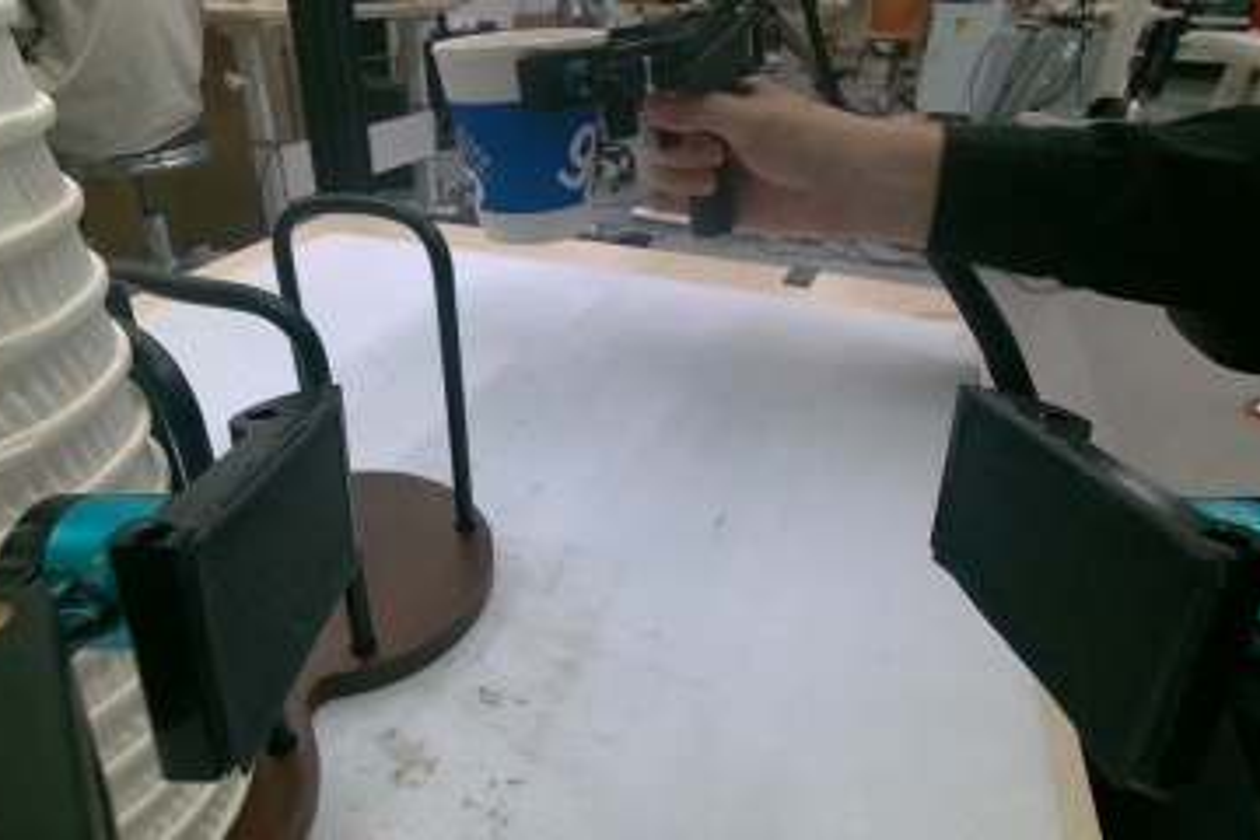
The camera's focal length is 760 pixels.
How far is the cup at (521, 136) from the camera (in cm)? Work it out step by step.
Real span ≈ 6.4 cm
Opposite edges: (460, 136), (596, 136)
Apparent span = 596 - 460 = 136 px
Distance = focal length · real span / apparent span = 760 · 6.4 / 136 = 35.8 cm
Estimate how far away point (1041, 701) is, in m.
0.239
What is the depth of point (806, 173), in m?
0.376
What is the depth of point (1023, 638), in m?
0.086
